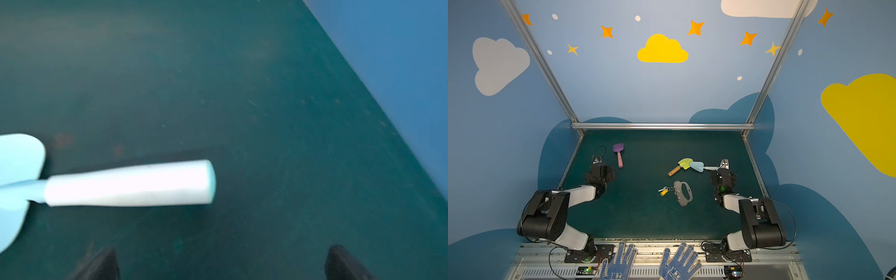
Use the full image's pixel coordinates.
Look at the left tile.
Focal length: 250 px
point x=149, y=47 depth (mm): 247
3D distance between point x=152, y=13 and point x=216, y=18 (mm): 75
point x=216, y=18 depth (mm): 290
Euclidean distance point x=149, y=47 to point x=274, y=15 (mm): 169
range to point x=274, y=15 (mm): 314
range to point x=433, y=256 (mm): 194
depth reading for point x=258, y=5 (mm): 320
point x=191, y=73 ↔ point x=433, y=256 distance (mm): 237
